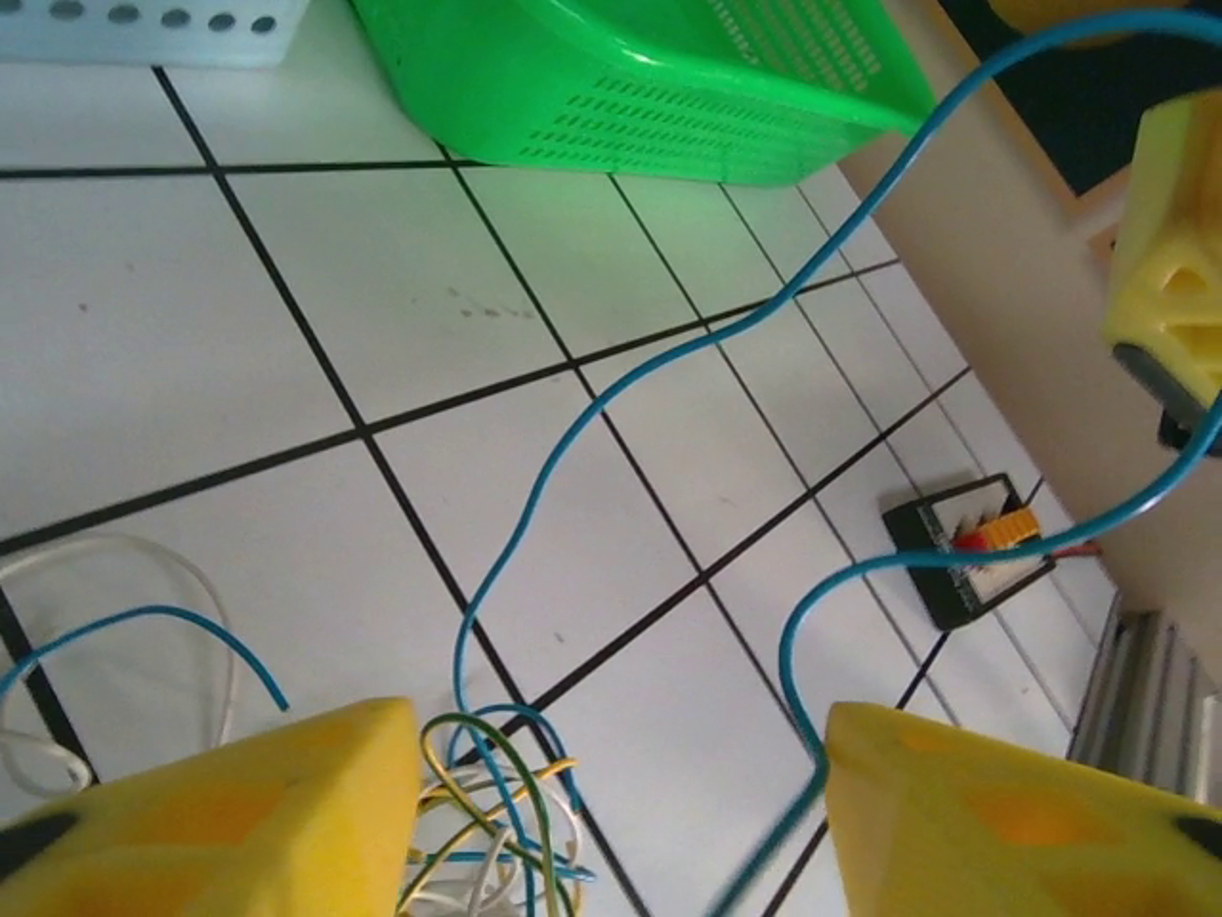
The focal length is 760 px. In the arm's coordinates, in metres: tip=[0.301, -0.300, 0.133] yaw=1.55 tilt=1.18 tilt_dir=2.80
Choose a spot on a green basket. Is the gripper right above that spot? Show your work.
Green basket: at (583, 104)
Where the gripper would land: (299, 850)
Offset right in the image: about 0.030 m
Offset up in the image: about 0.257 m
Image right, in the arm's axes = (cos(yaw), sin(yaw)) = (cos(1.55), sin(1.55)) = (0.021, 1.000)
Image up, in the arm's axes = (-sin(yaw), cos(yaw)) = (-1.000, 0.021)
Move = offset right * image right + offset up * image up = 0.030 * (0.021, 1.000) + 0.257 * (-1.000, 0.021) = (-0.256, 0.035) m
Goal = tip + move = (0.301, -0.300) + (-0.256, 0.035) = (0.045, -0.265) m
Length of the move = sqrt((-0.256)^2 + 0.035^2) = 0.258 m
Lined up (within 0.02 m)? 0.258 >= 0.02, so no
